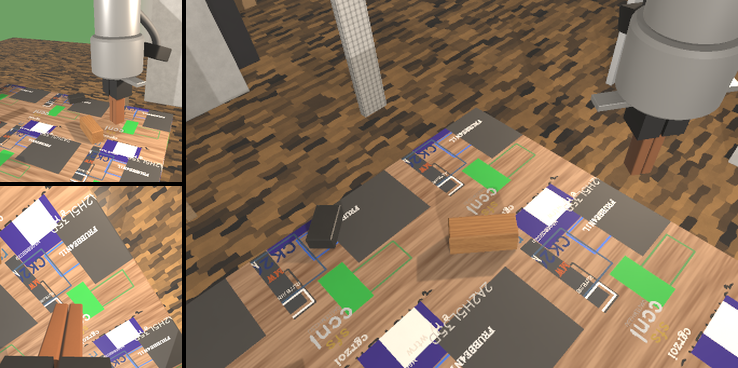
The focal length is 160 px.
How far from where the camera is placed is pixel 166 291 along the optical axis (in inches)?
51.01

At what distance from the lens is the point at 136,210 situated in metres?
1.083

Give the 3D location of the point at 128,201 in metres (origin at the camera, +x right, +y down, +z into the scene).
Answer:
(0.246, -0.502, 1.060)

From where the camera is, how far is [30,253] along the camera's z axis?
236mm

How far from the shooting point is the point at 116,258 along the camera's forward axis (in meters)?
0.250

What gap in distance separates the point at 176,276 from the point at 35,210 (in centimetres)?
127.9

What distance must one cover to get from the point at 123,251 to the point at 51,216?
11.9cm

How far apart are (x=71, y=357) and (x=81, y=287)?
0.198 metres

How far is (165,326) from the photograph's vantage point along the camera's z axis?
0.298 meters

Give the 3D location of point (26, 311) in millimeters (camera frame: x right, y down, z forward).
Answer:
(-112, 61, 267)

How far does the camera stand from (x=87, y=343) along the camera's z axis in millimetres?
297

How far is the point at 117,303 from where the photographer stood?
0.905 feet

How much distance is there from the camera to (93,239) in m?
0.238

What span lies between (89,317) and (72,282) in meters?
0.072

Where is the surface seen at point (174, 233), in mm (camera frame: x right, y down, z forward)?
(593, -310, 1153)

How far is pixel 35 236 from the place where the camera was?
229 millimetres
